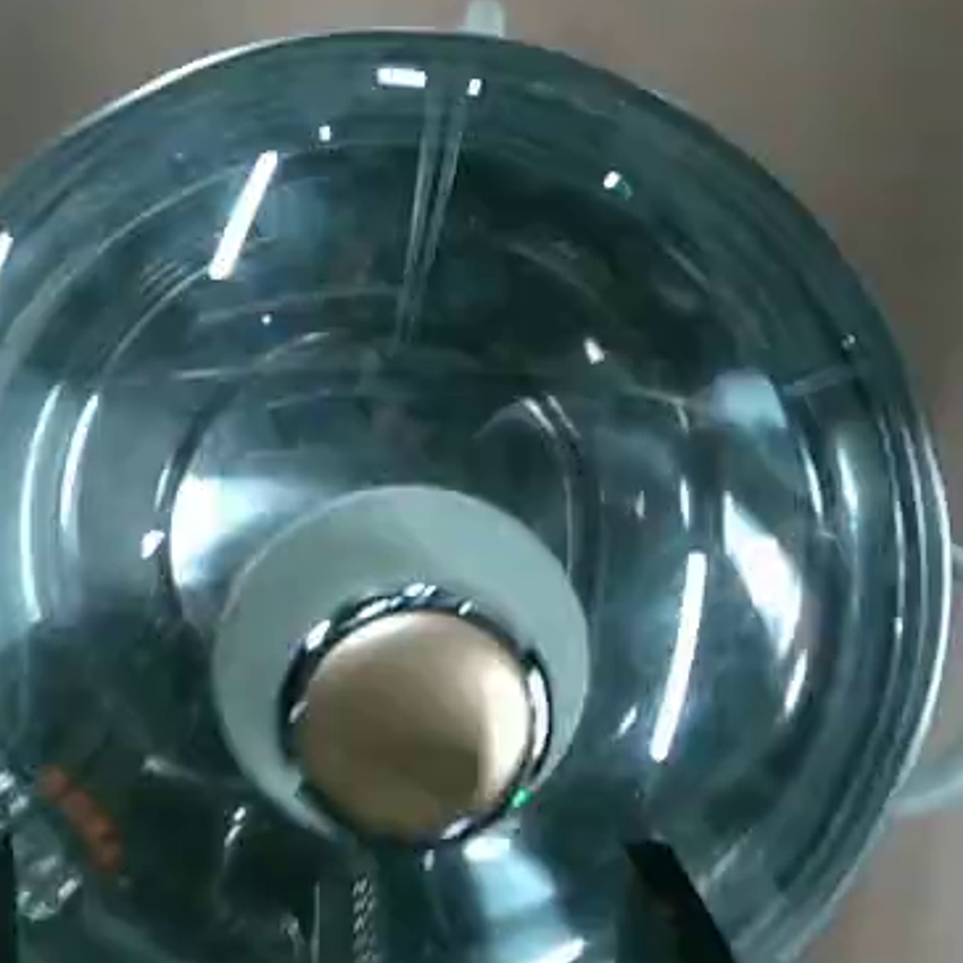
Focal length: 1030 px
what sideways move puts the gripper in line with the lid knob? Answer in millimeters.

15 mm right

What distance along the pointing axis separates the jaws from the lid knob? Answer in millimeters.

about 8 mm

